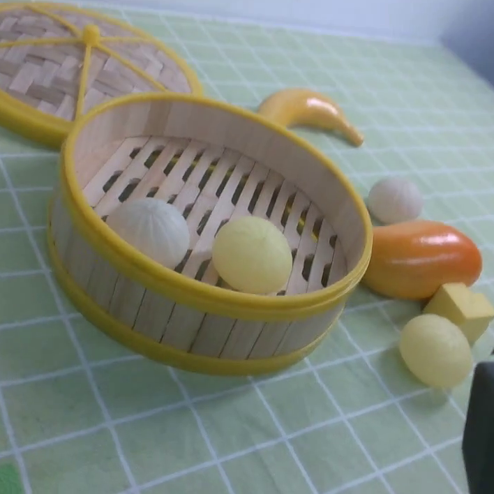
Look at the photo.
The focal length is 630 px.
gripper aperture needed for the yellow bun seen at (x=434, y=346)? Answer in a sentence. I'd put it at 4.5 cm.
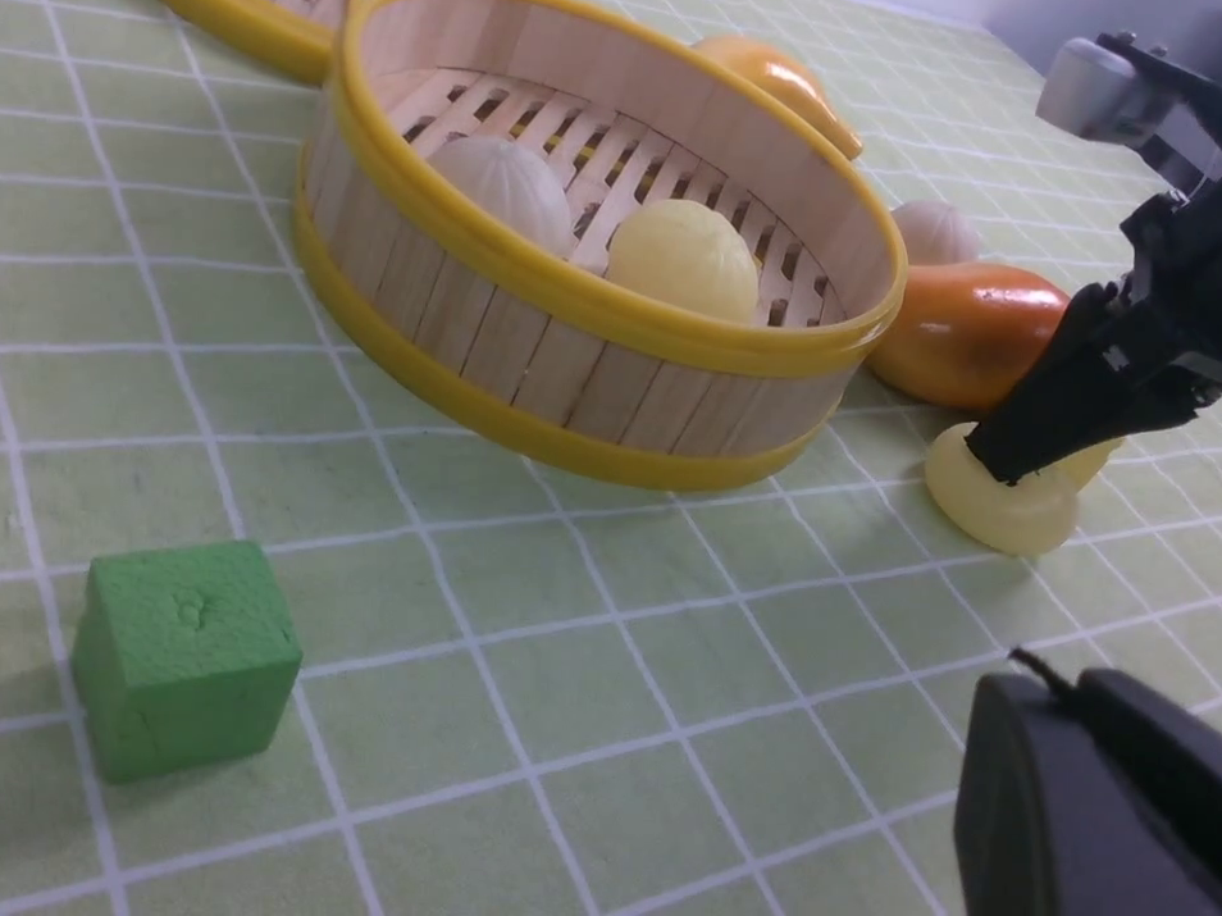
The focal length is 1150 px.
gripper aperture needed for the green cube? Answer in a sentence. I'd put it at 4.8 cm.
